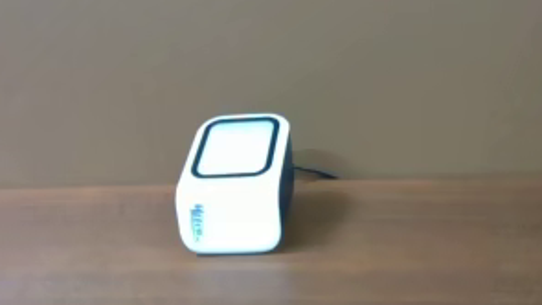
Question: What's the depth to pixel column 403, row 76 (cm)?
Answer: Close to 59 centimetres.

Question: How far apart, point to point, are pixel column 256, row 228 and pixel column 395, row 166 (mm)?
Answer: 191 millimetres

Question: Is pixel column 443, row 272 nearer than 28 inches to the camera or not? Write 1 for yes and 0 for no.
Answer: 1

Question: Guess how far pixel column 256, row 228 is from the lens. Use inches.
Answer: 20 inches.

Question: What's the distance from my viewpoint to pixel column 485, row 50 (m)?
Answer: Roughly 0.55 metres from the viewpoint.

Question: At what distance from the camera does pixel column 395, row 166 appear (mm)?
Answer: It's about 623 millimetres away.

